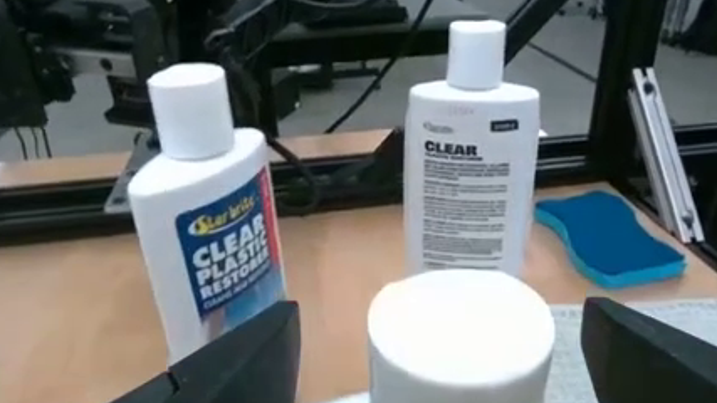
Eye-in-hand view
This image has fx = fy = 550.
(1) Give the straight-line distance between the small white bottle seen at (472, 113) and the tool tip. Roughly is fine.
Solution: About 17 centimeters.
